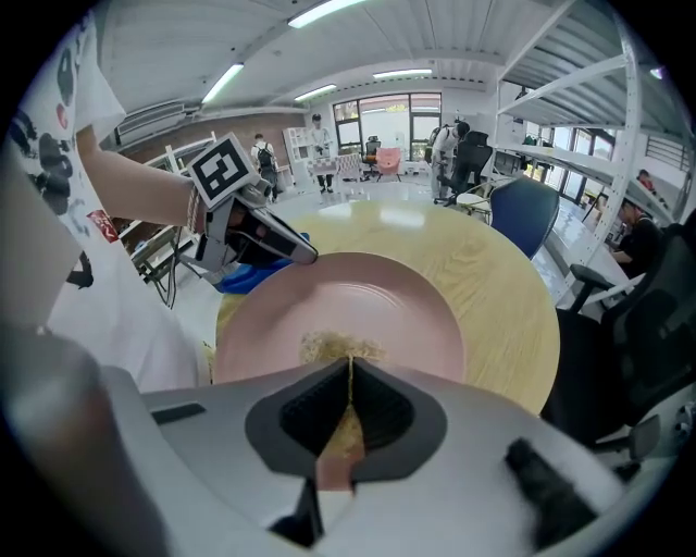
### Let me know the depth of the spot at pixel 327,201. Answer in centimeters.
About 314.2 cm

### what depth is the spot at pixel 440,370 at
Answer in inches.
About 5.4 in

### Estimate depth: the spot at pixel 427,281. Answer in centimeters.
About 18.7 cm

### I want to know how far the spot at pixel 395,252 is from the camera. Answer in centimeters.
About 28.1 cm

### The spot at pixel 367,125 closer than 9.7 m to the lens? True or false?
True

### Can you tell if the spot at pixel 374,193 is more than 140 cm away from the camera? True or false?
True

